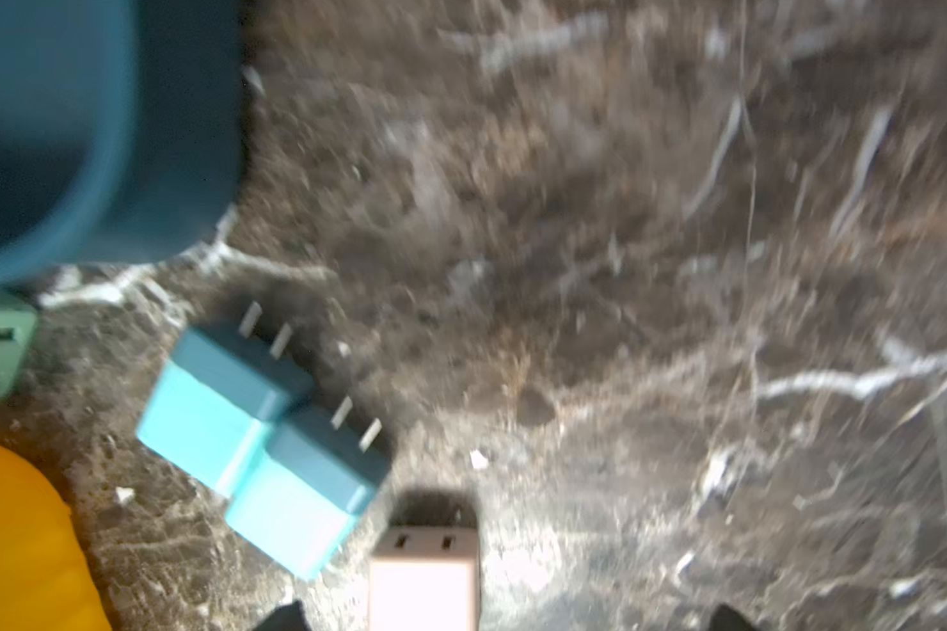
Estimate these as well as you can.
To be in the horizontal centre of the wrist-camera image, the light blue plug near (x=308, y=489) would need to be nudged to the right.
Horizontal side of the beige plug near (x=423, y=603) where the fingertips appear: right
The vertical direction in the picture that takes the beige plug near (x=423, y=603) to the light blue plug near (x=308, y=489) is up.
